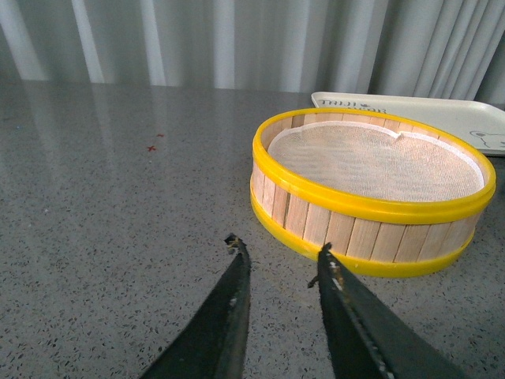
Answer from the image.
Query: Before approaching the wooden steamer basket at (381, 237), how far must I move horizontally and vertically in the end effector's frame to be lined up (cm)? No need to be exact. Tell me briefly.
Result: It's 8 centimeters right and 7 centimeters down.
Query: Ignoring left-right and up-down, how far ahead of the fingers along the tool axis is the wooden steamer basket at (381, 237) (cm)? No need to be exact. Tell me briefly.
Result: 10 centimeters forward.
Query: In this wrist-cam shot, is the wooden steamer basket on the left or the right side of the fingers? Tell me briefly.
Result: Right for the wooden steamer basket.
